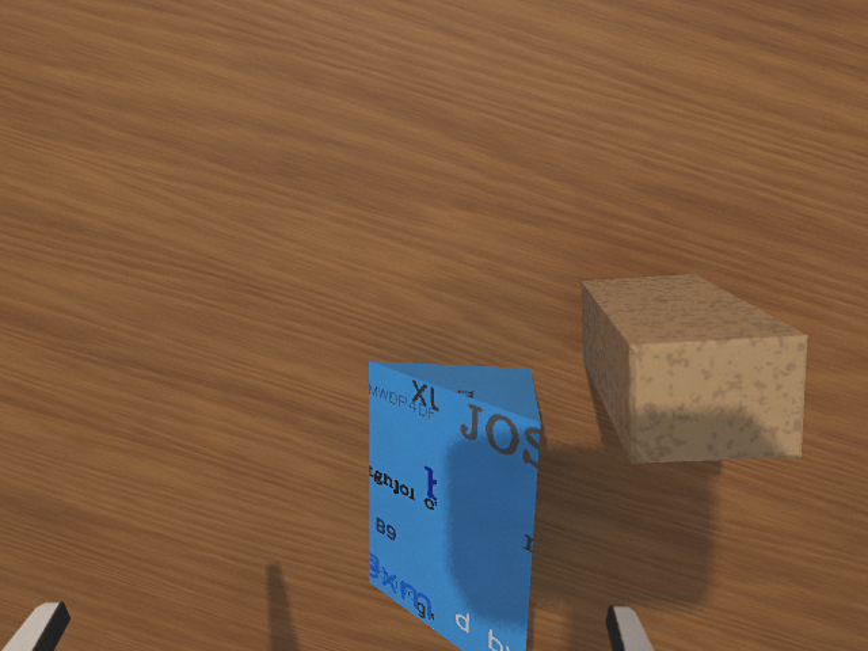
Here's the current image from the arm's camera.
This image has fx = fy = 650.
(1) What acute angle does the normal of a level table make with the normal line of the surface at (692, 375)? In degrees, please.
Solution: 0°.
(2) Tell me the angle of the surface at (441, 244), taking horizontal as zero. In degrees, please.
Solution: 0°.
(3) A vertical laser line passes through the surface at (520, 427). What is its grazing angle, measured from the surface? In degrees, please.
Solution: 49°.
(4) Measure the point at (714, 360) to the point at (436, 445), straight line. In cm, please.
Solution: 7.5 cm.
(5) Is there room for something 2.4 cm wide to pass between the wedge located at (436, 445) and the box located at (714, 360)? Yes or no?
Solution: No.
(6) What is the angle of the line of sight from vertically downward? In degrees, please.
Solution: 15°.
